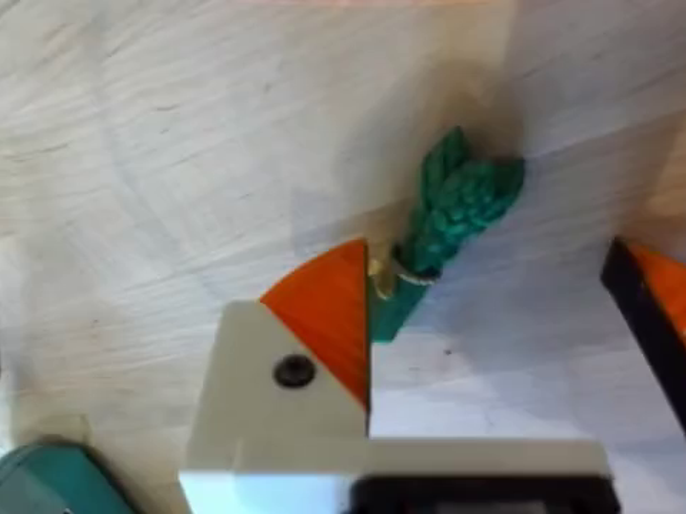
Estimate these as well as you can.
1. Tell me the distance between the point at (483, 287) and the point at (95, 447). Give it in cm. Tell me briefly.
The estimated distance from the point at (95, 447) to the point at (483, 287) is 24.3 centimeters.
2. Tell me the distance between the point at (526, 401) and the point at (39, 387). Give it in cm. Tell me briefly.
The estimated distance from the point at (39, 387) to the point at (526, 401) is 24.9 centimeters.
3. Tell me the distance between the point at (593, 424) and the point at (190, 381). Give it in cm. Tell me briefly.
The estimated distance from the point at (190, 381) to the point at (593, 424) is 17.9 centimeters.
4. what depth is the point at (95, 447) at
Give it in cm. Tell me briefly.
Relative to the camera, the point at (95, 447) sits at a depth of 29.9 centimeters.
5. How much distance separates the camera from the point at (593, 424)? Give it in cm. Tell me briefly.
The depth of the point at (593, 424) is 20.4 centimeters.
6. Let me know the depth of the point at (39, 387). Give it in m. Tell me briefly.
The estimated depth of the point at (39, 387) from the camera is 0.284 meters.
